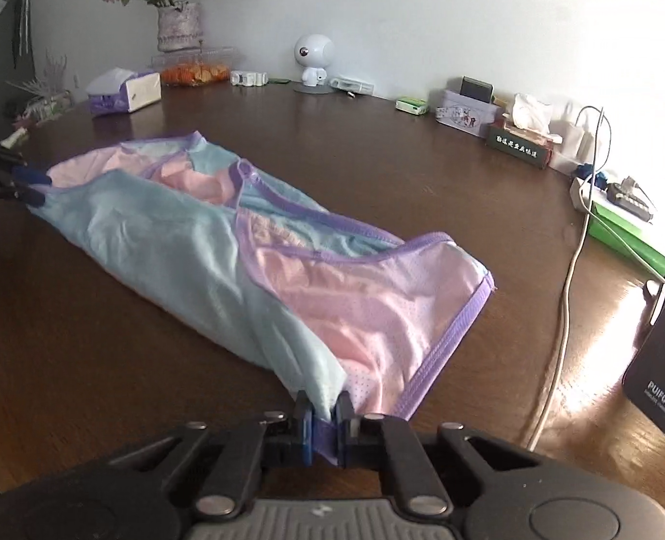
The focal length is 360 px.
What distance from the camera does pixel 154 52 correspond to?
1054 mm

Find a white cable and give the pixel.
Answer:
(566, 287)

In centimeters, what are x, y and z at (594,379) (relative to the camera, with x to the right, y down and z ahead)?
(18.5, 7.0, 19.5)

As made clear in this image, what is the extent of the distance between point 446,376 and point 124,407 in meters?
0.181

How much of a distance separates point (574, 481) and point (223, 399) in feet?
0.535

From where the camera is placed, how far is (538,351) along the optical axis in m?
0.211

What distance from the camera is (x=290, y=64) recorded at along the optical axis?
79.8 centimetres

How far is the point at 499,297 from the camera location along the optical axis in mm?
250

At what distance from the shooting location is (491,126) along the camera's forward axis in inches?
20.64

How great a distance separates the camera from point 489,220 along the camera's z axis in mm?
338

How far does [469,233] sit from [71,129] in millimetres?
759

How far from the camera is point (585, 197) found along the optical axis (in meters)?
0.374

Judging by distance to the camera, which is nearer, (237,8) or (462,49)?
(462,49)

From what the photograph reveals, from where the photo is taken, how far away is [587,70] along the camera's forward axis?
0.443 m

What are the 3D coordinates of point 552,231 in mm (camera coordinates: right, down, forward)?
(242, -49, 343)

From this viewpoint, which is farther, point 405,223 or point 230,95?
point 230,95

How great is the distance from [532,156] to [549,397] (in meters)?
0.458

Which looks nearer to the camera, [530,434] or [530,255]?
[530,434]
